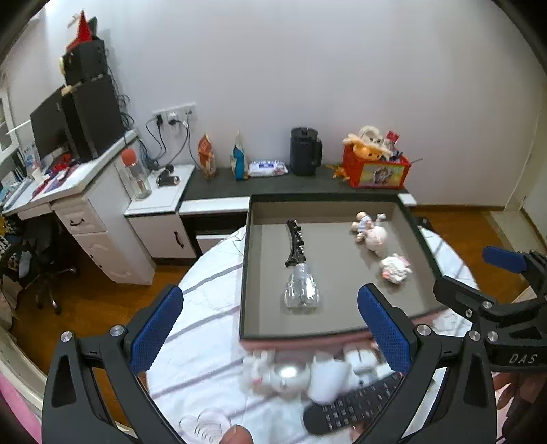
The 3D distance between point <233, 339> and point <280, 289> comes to 9.5 cm.
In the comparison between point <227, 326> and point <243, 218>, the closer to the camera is point <227, 326>.
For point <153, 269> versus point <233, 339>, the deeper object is point <153, 269>.
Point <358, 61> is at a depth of 73.3 cm.
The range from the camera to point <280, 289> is 28.7 cm.
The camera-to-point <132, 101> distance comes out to 81.8 cm.
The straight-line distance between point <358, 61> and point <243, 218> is 97.6 cm.
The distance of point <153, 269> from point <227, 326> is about 109.7 cm.
